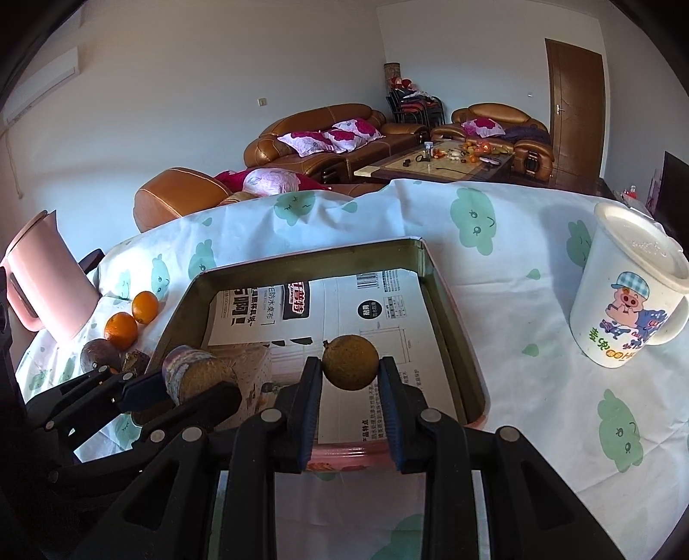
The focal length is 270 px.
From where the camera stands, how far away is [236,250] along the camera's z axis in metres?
0.255

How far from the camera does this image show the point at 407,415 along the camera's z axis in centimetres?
7.9

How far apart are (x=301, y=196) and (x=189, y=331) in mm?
176

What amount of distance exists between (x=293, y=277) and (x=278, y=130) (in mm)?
2618

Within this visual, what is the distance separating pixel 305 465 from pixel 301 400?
0.080ft

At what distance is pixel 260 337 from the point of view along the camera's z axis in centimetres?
20.6

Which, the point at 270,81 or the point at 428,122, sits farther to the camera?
the point at 428,122

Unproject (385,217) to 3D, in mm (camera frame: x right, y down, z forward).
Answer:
(34, -71, 227)

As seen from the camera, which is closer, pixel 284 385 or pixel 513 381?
pixel 513 381

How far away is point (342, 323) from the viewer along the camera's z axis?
20.5cm

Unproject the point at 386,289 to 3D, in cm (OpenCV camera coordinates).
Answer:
(3.2, -0.6, 22.1)

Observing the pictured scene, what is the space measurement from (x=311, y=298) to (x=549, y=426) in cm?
20.8

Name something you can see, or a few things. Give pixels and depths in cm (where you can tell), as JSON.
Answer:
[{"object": "tray", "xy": [448, 328]}, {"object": "brown fruit", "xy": [351, 362], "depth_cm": 10.9}]

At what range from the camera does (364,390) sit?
16.0 cm

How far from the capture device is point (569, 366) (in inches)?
5.36

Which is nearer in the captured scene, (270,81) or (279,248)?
(279,248)

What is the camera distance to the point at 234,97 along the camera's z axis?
6.120ft

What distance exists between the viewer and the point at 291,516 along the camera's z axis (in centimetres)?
10.5
